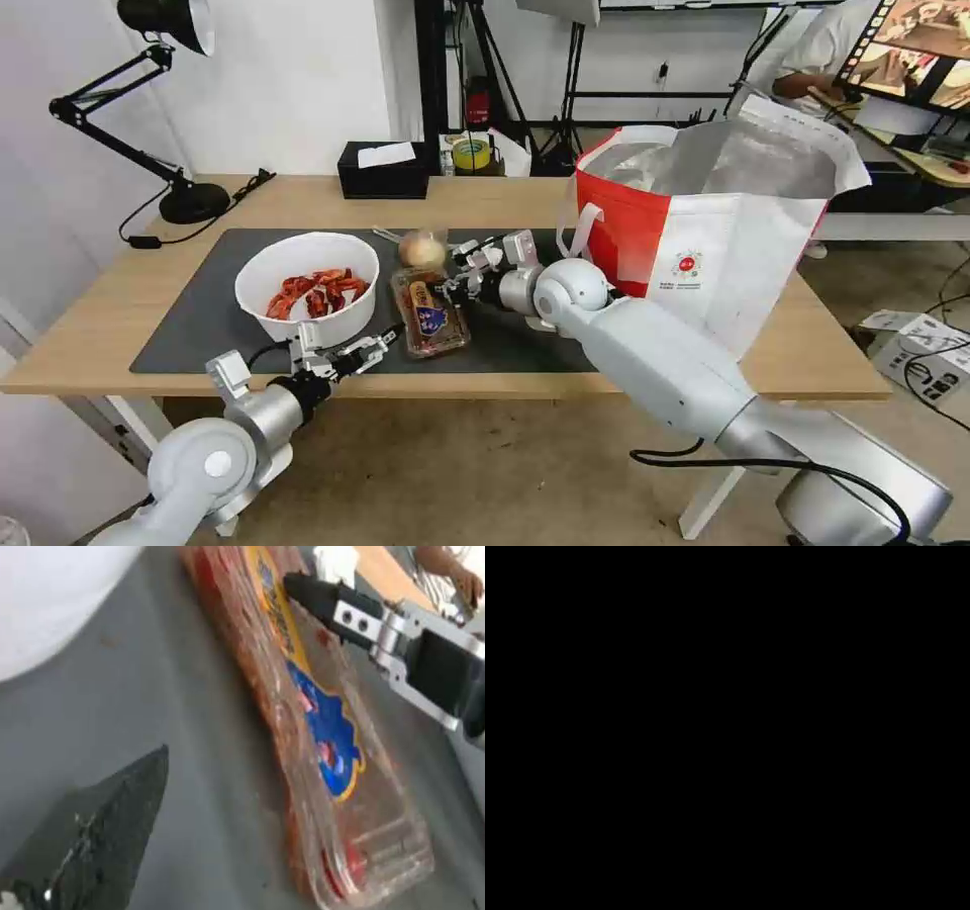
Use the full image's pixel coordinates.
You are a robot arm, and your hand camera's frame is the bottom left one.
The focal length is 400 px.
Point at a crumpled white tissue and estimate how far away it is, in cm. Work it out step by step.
Location: (337, 553)
Edge pixels: (312, 555), (357, 562)
Size in the image = sqrt((357 - 312)^2 + (562 - 555)^2) = 46 px
Physical size ≈ 4.5 cm
Distance = focal length * physical size / size in the image = 400 * 4.5 / 46 = 39.1 cm
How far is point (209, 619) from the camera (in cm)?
24.0
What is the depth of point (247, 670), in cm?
22.3
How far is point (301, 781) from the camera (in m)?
0.188
